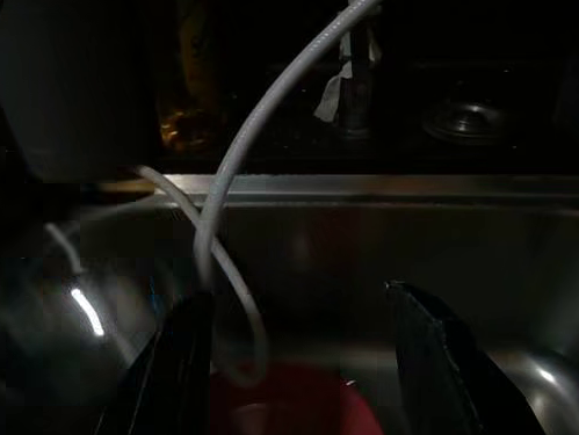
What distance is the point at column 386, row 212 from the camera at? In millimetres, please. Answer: 405 mm
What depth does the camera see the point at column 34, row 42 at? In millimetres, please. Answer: 335 mm
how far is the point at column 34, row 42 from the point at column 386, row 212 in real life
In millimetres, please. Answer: 304 mm
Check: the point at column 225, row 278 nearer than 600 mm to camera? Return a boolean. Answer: true
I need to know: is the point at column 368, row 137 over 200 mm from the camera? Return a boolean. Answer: true
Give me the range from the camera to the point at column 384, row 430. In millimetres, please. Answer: 434 mm
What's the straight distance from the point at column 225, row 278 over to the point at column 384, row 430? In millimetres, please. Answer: 205 mm
